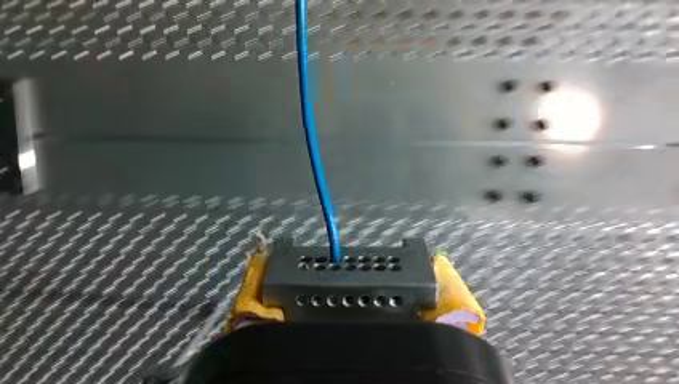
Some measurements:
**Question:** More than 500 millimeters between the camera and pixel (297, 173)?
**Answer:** no

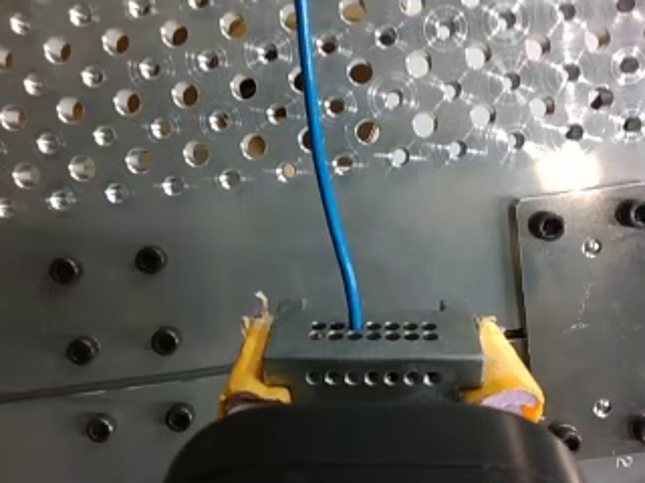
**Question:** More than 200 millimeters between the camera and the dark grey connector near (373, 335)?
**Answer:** no

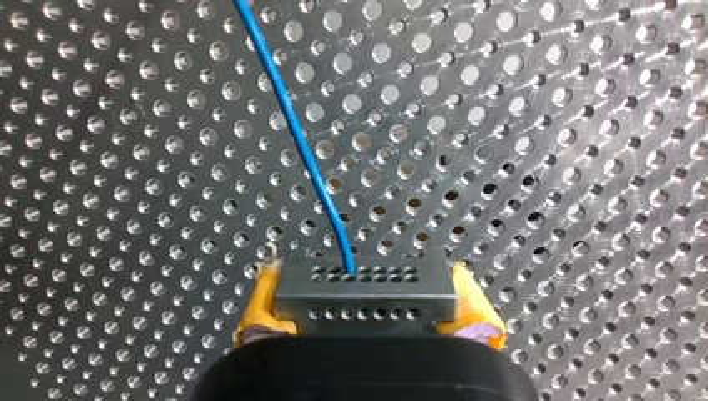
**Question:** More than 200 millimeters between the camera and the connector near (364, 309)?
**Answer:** no

